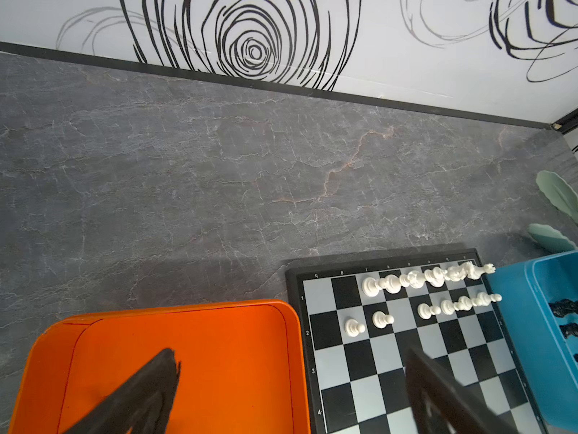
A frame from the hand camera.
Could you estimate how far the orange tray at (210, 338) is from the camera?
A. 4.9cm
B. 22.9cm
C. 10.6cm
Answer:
B. 22.9cm
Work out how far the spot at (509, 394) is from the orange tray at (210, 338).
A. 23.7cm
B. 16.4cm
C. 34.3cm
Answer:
C. 34.3cm
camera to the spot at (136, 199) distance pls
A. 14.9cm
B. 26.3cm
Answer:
B. 26.3cm
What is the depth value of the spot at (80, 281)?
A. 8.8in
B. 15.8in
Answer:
A. 8.8in
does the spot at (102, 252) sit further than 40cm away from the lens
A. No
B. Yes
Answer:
A. No
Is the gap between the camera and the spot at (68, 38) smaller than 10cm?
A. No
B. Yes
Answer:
A. No
